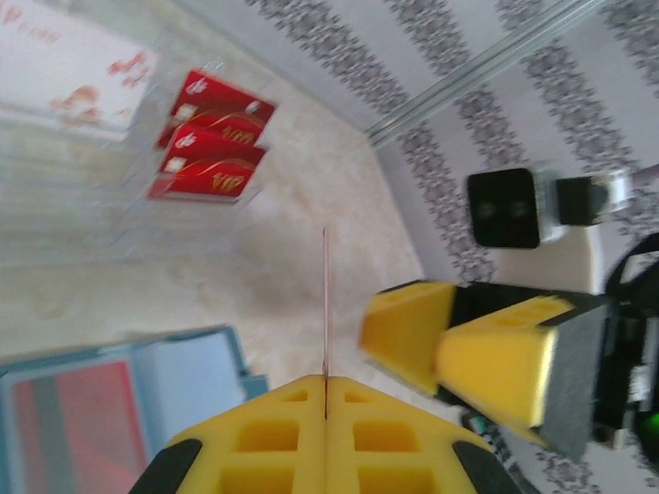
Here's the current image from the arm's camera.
From the viewpoint of this photo, the spot at (25, 266) is 20.7cm away.
The camera sees the spot at (529, 63) at a depth of 74.2cm.
The spot at (489, 92) appears at a camera distance of 77.9cm.
The depth at the spot at (166, 439) is 21.5cm.
Seen from the camera, the spot at (38, 173) lies at a depth of 23.4cm.
As for the spot at (49, 425) and the spot at (556, 157), the farther away is the spot at (556, 157).
Going straight from the spot at (556, 157) to the spot at (166, 439) covers 74.2cm.
